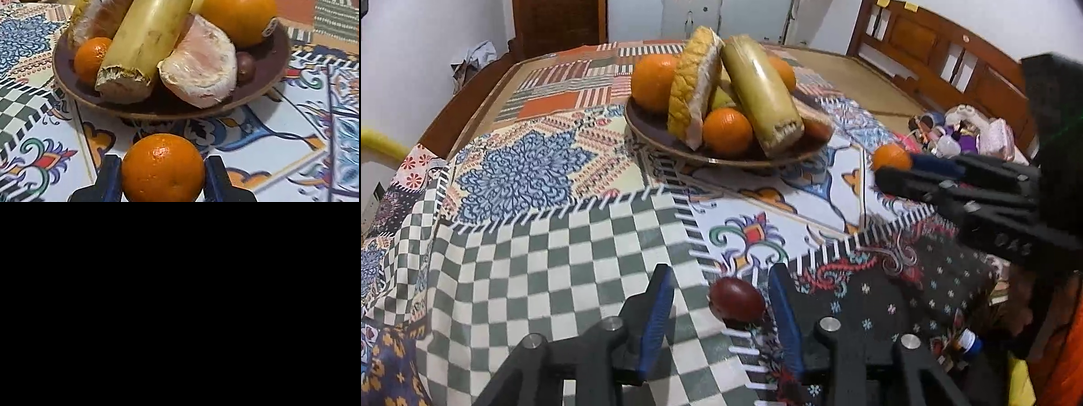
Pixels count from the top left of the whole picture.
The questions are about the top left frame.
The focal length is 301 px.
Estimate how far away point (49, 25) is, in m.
0.336
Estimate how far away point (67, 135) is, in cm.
20.0
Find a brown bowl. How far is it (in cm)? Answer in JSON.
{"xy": [270, 82], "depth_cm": 18.4}
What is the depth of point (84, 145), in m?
0.191
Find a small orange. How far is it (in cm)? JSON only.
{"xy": [162, 175], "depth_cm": 10.6}
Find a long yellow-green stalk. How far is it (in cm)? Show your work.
Pixel: (154, 28)
Edge pixels: (124, 16), (175, 45)
Apparent size = sqrt((175 - 124)^2 + (45 - 16)^2) = 59 px
True size: about 3.7 cm
Distance = focal length * true size / apparent size = 301 * 3.7 / 59 = 18.9 cm
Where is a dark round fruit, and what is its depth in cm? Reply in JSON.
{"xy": [245, 67], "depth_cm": 20.0}
